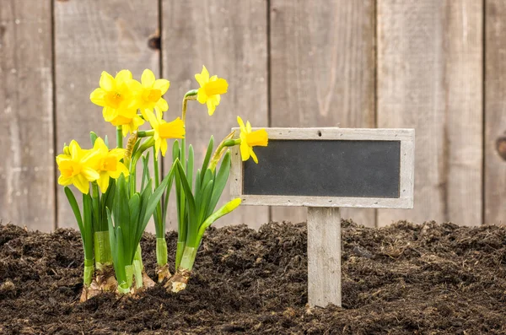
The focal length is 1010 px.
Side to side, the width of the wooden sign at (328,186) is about 17.9 cm.
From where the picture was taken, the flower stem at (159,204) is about 105.2 cm away.
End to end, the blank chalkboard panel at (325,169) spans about 15.5 cm.
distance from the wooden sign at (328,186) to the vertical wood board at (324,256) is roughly 7.5 cm
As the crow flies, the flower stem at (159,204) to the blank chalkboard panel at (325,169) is 17.8 cm.
